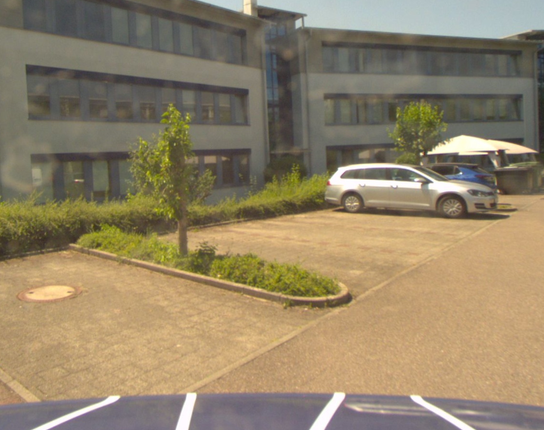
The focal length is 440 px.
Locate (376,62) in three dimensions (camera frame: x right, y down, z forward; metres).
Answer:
(6.57, -10.15, 30.00)

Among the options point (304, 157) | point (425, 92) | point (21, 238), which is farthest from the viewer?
point (425, 92)

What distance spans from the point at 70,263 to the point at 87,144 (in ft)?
33.6

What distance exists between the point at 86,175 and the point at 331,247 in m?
11.2

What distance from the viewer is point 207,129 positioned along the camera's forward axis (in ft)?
70.3

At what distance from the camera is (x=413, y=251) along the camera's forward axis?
8.96 meters

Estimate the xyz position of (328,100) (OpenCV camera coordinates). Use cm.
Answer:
(314, -707, 2749)

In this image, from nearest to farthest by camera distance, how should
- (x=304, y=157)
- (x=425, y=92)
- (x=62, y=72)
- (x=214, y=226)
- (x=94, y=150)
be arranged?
(x=214, y=226), (x=62, y=72), (x=94, y=150), (x=304, y=157), (x=425, y=92)

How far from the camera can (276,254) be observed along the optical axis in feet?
27.7

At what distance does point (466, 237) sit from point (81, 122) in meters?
13.3

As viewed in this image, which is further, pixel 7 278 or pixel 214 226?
pixel 214 226

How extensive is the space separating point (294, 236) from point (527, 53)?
33.0 meters

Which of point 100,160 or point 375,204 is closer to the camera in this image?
point 375,204

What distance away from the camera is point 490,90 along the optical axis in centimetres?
3378

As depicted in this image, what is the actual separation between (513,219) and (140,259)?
10.6m

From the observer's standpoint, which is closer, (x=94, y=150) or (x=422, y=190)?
(x=422, y=190)

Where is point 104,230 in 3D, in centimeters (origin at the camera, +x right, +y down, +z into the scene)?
(-334, 33, 821)

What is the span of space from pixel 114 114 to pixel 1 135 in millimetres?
4779

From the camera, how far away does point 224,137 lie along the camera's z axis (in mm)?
22059

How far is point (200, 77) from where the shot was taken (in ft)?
67.0

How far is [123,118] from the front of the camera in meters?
17.4

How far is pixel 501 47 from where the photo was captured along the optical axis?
34.0 meters

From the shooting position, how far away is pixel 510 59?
34699mm
